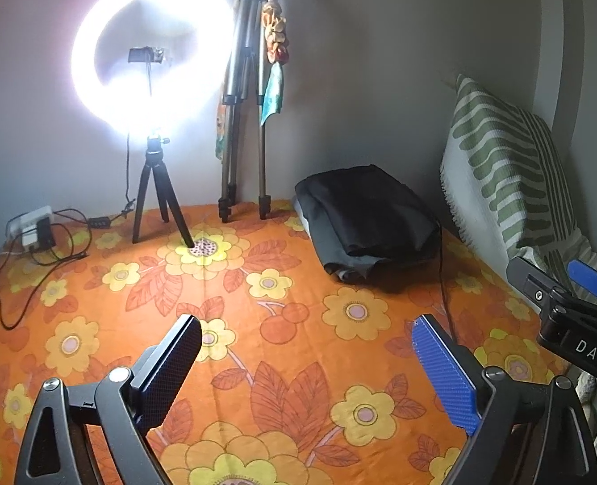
Pick the farther one: pixel (372, 419) or pixel (520, 275).
=> pixel (372, 419)
Estimate the distance from the camera to pixel (420, 299). In centimetres, please. No need to be exact.
=> ~40 centimeters
Tell me the distance from the viewpoint to pixel (402, 144). In centimetres, please. No need to be exact.
=> ~66 centimeters
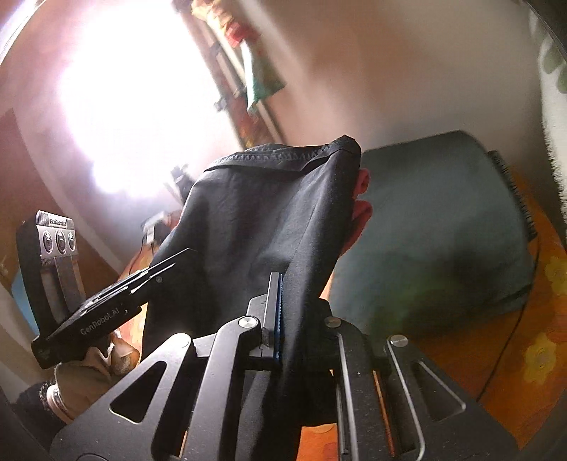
Pick the farther one: pixel (368, 320) or pixel (436, 338).
=> pixel (368, 320)
Estimate the distance from the camera to pixel (253, 38). In centimetres, please. No need to be exact.
=> ~22 centimeters
Tell me the distance from the viewpoint to pixel (427, 157). In centimetres, please. No need to be exact.
=> ~24 centimeters
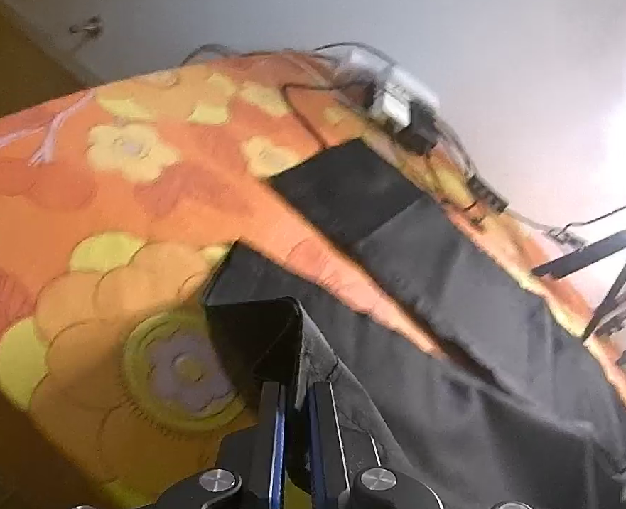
Pick the farther one: pixel (193, 505) or pixel (84, 290).
=> pixel (84, 290)
Estimate the distance from the camera to pixel (460, 379). In centimetres, please. No need to be exact.
=> ~28 centimeters
Tell me the distance from the viewpoint to pixel (430, 141). In centimetres, please. No need to be exact.
=> ~54 centimeters
